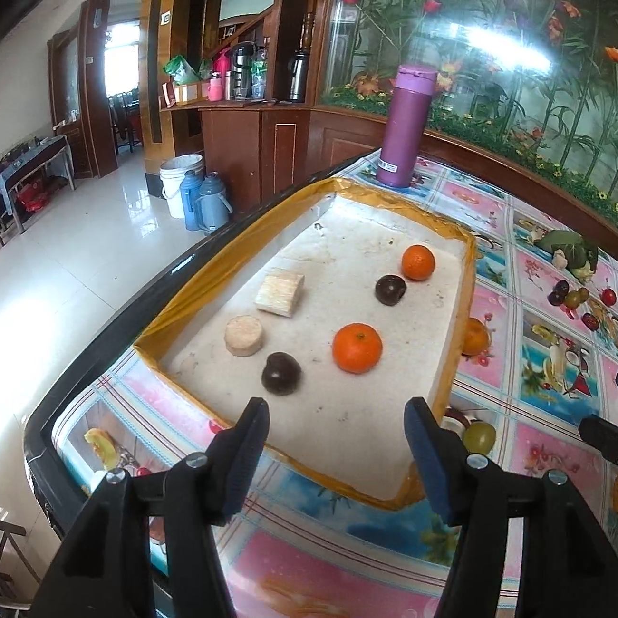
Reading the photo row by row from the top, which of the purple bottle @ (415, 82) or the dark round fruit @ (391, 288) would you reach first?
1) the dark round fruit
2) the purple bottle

2)

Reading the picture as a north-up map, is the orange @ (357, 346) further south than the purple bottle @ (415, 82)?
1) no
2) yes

2)

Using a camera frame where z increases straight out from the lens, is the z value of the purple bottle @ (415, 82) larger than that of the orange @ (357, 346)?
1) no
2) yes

2)

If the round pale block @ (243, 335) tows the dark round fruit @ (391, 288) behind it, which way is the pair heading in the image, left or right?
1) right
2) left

2)

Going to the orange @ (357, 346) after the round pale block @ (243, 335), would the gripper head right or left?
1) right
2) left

1)

